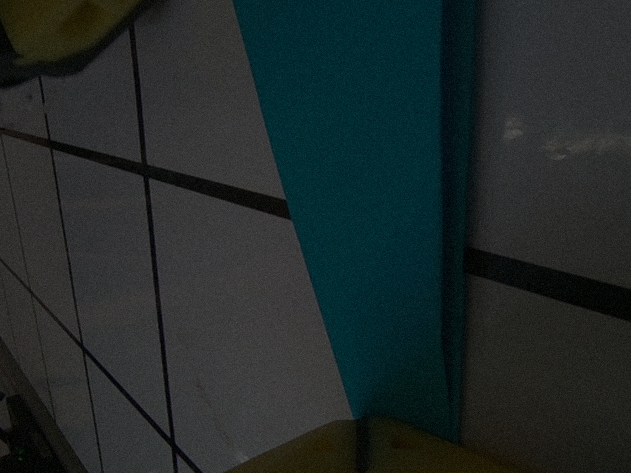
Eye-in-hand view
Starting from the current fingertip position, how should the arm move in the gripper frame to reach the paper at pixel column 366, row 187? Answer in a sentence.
Go 0.0 centimetres right, 4.9 centimetres up and 0.8 centimetres forward.
